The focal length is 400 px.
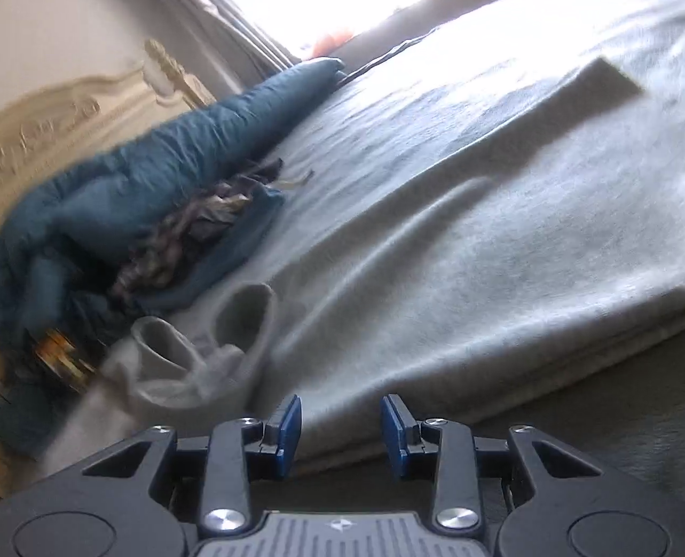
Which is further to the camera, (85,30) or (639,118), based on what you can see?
(85,30)

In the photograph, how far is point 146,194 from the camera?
806 millimetres

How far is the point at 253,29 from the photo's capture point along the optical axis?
5.958 feet

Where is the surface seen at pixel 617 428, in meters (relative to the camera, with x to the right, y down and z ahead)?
(0.098, 0.051, 0.109)

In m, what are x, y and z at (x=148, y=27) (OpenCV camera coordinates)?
(-1.017, -1.360, 1.628)

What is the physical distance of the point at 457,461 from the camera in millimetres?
75

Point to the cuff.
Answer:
[244,328]

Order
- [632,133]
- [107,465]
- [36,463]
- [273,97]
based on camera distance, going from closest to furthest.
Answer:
[107,465] → [632,133] → [36,463] → [273,97]

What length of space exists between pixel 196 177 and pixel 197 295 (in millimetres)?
476

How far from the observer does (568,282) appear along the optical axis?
0.17 m

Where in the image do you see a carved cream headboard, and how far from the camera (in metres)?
(25, 157), 1.012 metres

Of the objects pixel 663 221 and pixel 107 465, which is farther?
pixel 663 221

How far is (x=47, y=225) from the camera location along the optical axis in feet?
2.63

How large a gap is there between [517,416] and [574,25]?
0.62 m

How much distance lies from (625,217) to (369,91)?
850 mm

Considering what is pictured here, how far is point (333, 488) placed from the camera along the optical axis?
15.4 cm

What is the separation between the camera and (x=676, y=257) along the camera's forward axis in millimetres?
130

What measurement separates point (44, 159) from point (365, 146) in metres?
1.22

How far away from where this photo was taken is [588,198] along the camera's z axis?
7.83 inches
